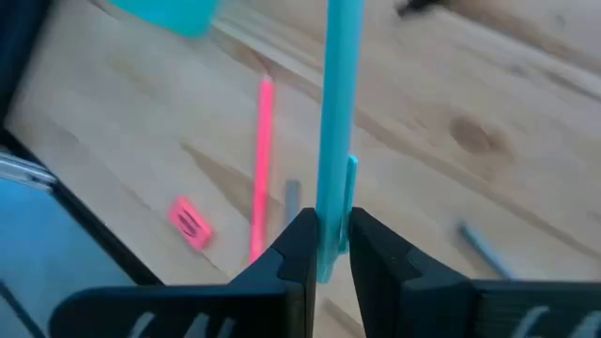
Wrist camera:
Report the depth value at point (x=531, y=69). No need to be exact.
It's roughly 19cm from the lens.

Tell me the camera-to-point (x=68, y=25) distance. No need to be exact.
I'd estimate 34cm.

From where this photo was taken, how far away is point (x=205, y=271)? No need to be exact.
Estimated at 27cm.

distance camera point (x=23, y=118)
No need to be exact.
That's 36cm.

